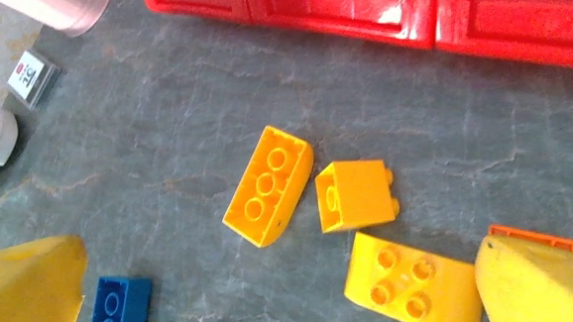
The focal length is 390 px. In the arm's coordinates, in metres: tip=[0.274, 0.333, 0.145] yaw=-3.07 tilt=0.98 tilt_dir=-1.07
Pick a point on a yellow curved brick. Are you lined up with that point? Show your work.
Yellow curved brick: pixel (422, 289)
Spot straight below the gripper: (404, 262)
Offset right in the picture ≈ 0.006 m
Offset up in the picture ≈ -0.011 m
Picture right, in the arm's axes = (cos(yaw), sin(yaw)) = (cos(-3.07), sin(-3.07)) = (-0.997, -0.072)
Picture up, in the arm's axes = (-sin(yaw), cos(yaw)) = (0.072, -0.997)
Move = offset right * picture right + offset up * picture up = 0.006 * (-0.997, -0.072) + (-0.011) * (0.072, -0.997) = (-0.007, 0.011) m
Goal = tip + move = (0.274, 0.333) + (-0.007, 0.011) = (0.267, 0.344) m
Length of the move = sqrt((-0.007)^2 + 0.011^2) = 0.013 m
Lined up (within 0.02 m)? 0.013 < 0.02, so yes
